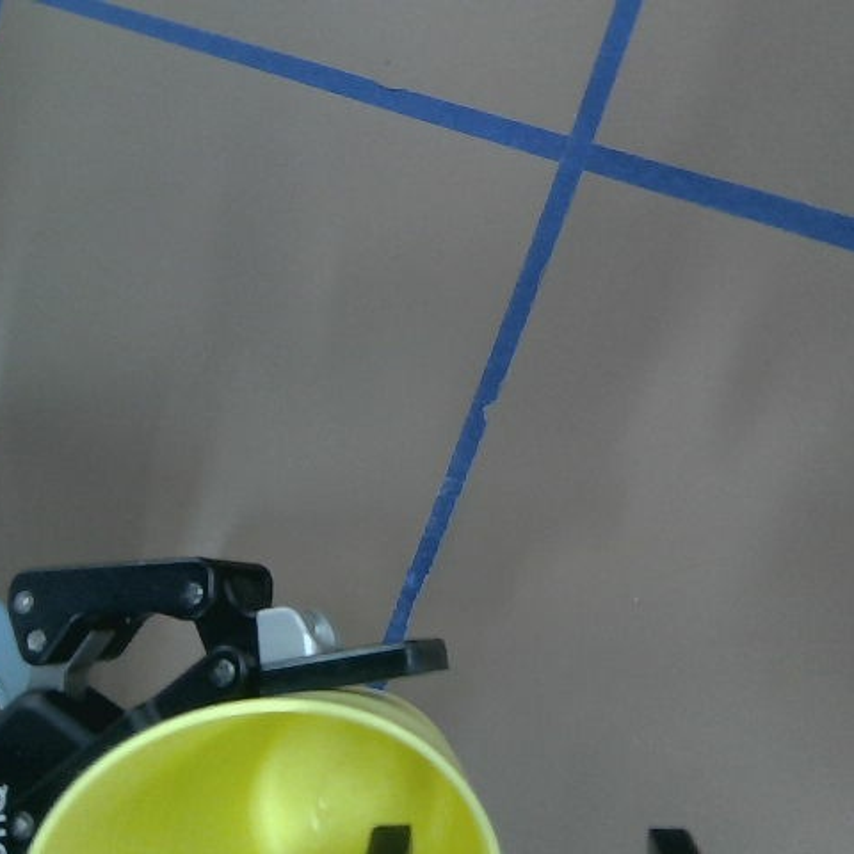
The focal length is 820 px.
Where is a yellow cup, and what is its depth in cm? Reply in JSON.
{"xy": [299, 773], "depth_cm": 20.8}
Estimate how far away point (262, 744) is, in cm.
20.3
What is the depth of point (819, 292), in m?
0.265
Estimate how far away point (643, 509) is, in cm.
29.7
